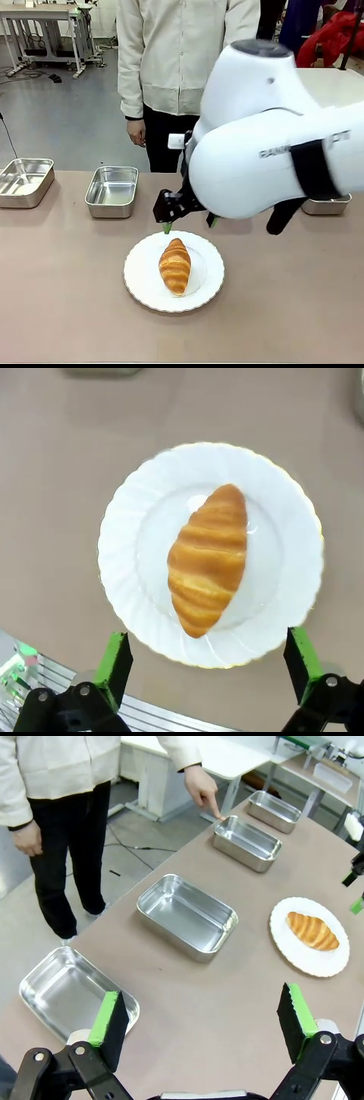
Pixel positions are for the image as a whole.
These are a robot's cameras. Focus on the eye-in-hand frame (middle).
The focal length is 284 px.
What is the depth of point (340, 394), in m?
0.228
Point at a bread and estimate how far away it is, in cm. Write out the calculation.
Location: (208, 557)
Edge pixels: (178, 616), (242, 496)
Apparent size = √((242 - 178)² + (616 - 496)²) = 136 px
Physical size ≈ 12.4 cm
Depth = focal length · physical size / apparent size = 284 · 12.4 / 136 = 25.9 cm
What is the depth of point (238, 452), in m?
0.243
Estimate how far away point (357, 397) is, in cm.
21.1
